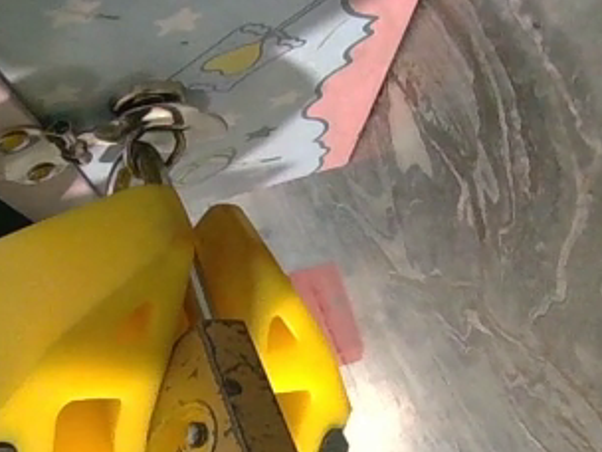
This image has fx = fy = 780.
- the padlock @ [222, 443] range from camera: 9 cm.
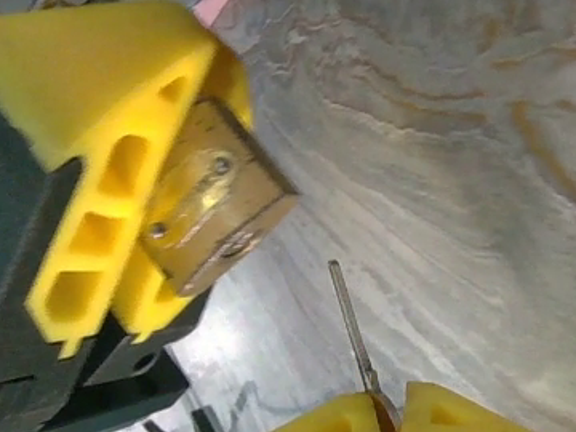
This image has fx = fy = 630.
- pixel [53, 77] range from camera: 11 cm.
